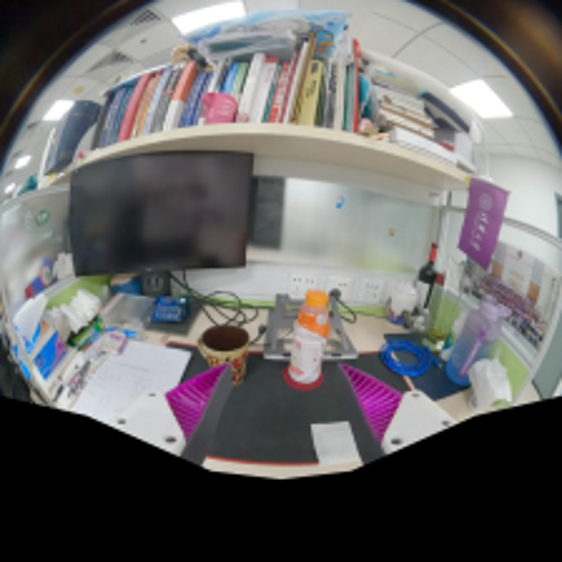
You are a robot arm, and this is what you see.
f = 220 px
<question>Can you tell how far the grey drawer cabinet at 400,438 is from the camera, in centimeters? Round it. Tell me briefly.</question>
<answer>There isn't a grey drawer cabinet in this view.</answer>
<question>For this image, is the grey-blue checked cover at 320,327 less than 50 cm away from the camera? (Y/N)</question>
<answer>This photo doesn't show any grey-blue checked cover.</answer>
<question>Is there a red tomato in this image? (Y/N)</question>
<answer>N</answer>
